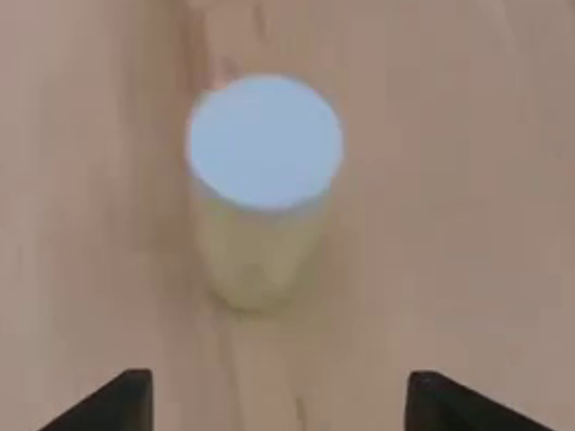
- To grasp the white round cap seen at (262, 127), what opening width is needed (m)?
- I'd put it at 0.03 metres.
